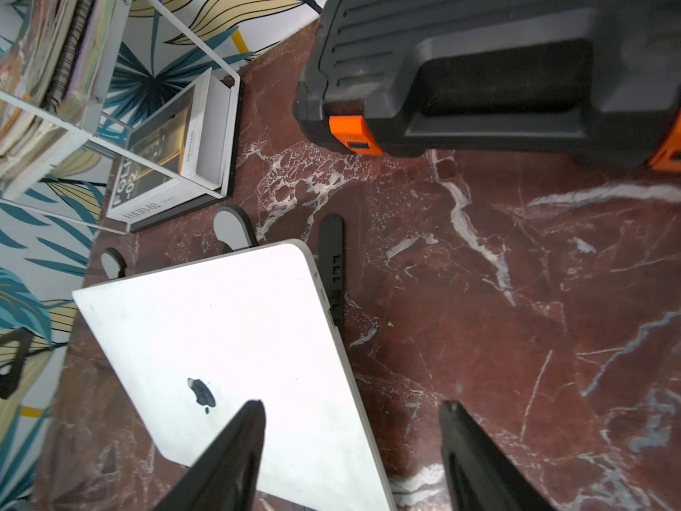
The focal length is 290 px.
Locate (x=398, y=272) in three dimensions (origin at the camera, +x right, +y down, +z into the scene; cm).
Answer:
(5.4, 1.4, 26.6)

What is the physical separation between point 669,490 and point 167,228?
62.8cm

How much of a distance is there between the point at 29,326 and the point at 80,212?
255 millimetres

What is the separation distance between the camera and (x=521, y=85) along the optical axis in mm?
202

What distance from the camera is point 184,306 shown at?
225mm

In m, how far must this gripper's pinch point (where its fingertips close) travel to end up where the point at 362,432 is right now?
0.111

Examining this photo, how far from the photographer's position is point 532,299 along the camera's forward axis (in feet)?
0.675

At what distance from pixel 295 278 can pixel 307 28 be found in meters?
0.417

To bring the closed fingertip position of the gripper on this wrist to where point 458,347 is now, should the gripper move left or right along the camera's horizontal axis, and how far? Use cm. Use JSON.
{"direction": "right", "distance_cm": 9.0}

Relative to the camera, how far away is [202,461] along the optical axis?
70 millimetres

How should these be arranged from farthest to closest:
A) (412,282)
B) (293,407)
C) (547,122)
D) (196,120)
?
(196,120) → (412,282) → (293,407) → (547,122)

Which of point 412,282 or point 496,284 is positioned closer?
point 496,284

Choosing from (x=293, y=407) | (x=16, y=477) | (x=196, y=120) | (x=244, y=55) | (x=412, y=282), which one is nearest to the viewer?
(x=293, y=407)

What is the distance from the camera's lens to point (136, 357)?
0.962 ft

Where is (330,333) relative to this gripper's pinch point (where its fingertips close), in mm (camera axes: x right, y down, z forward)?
(-9, -6, 75)

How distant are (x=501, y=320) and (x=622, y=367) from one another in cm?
7.0

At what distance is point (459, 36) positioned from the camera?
0.195m

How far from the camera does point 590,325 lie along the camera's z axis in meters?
0.185

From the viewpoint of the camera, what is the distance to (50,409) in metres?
0.645

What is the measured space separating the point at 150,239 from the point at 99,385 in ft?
0.828

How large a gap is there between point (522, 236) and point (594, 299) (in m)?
0.059

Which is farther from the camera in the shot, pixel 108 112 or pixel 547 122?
pixel 108 112

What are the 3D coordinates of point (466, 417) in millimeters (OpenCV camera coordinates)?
(37, 44, 83)

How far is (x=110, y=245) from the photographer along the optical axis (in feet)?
2.057

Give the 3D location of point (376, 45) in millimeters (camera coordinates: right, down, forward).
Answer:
(30, -162, 234)

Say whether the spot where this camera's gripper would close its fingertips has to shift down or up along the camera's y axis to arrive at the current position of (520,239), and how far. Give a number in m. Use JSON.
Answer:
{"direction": "up", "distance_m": 0.061}

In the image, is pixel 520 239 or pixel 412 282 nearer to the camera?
pixel 520 239
